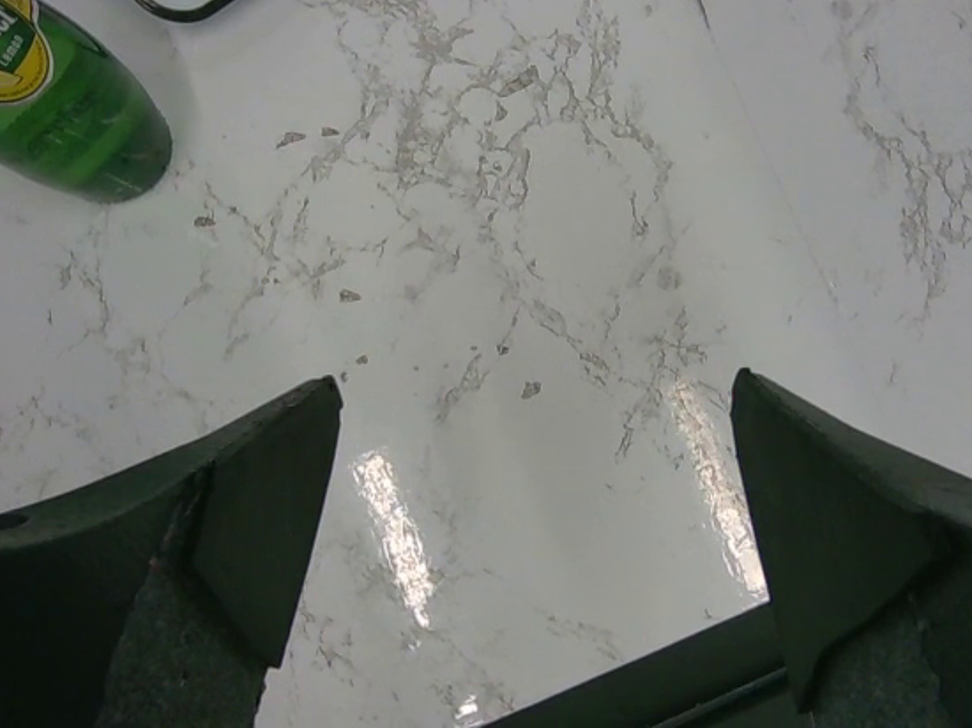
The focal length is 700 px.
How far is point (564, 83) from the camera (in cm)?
38.1
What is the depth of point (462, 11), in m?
0.385
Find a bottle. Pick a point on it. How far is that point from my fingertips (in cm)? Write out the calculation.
Where the fingertips would meet: at (532, 393), depth ≈ 14.9 cm
Bottle: at (57, 110), depth ≈ 27.3 cm
Forward = object depth - fingertip depth = 27.3 - 14.9 = 12.4 cm
Right of the fingertips ≈ -19.1 cm
Down from the fingertips ≈ -9.7 cm
Straight-line distance = √(forward² + right² + down²) = √(12.4² + (-19.1)² + (-9.7)²) = 24.8 cm
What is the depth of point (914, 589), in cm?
7.5
